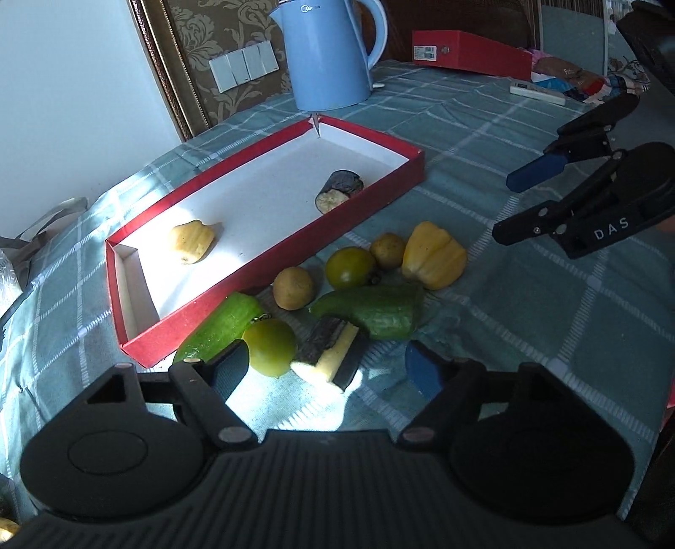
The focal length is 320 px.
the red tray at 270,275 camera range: 0.24 meters.
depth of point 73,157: 0.49 meters.
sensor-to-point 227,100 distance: 0.66 meters.
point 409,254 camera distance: 0.21 meters.
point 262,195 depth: 0.34 meters.
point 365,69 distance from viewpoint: 0.50 meters.
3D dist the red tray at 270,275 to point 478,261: 0.16 meters.
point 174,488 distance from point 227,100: 0.79 meters.
